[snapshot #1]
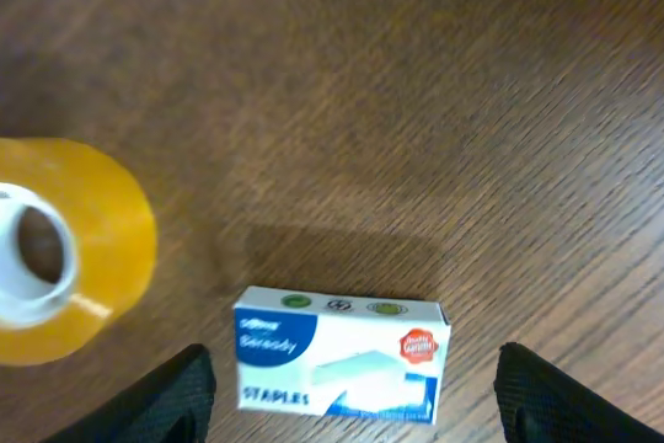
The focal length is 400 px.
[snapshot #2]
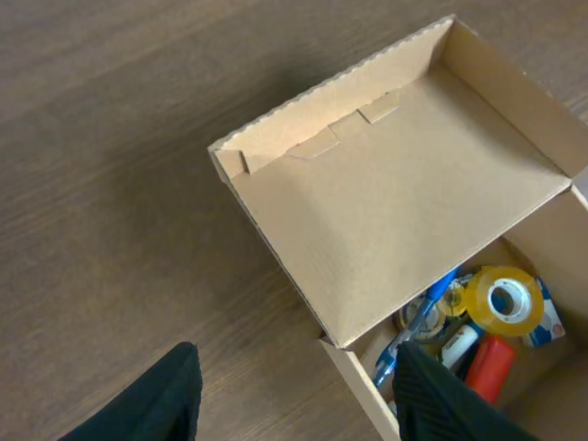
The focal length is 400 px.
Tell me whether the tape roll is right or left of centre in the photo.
right
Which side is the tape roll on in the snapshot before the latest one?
left
